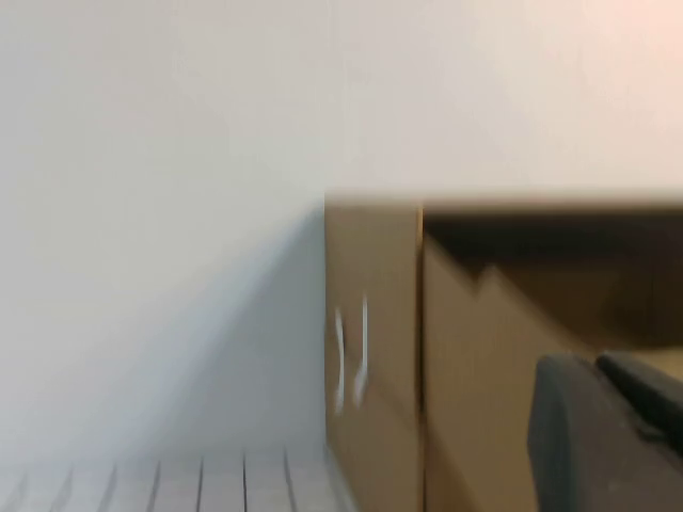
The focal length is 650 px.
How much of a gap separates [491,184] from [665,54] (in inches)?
9.25

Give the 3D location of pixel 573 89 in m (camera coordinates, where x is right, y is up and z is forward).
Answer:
(0.240, 0.181, 0.684)

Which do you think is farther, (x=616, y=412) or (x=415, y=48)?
(x=415, y=48)

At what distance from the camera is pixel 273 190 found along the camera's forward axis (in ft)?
2.122

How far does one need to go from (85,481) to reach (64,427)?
0.058 meters

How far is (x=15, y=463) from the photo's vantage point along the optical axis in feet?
2.134

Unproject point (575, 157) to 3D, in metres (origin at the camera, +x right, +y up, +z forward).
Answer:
(0.247, 0.112, 0.697)

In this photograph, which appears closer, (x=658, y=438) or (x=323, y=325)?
(x=658, y=438)

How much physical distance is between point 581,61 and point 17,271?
23.66 inches

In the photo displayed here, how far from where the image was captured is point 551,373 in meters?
0.108

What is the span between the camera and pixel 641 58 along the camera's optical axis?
27.31 inches

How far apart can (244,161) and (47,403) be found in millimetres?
310

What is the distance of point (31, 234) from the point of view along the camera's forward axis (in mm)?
618

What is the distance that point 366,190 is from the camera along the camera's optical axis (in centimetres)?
66.4

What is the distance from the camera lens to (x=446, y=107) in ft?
2.182

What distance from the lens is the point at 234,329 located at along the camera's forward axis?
66.3 centimetres

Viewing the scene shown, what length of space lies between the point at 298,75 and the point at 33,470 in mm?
484

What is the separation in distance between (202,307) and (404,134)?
27.0 centimetres

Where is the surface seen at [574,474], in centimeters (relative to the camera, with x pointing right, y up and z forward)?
(2.9, -2.7, 8.2)

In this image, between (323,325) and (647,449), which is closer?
(647,449)

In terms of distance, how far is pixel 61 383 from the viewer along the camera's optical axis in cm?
64.7
